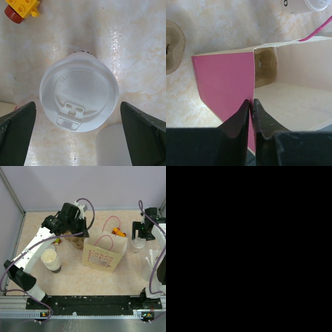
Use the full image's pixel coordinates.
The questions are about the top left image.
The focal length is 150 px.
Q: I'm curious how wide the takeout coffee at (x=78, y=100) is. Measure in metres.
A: Around 0.085 metres
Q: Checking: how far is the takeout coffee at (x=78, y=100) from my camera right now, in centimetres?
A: Around 16.1 centimetres
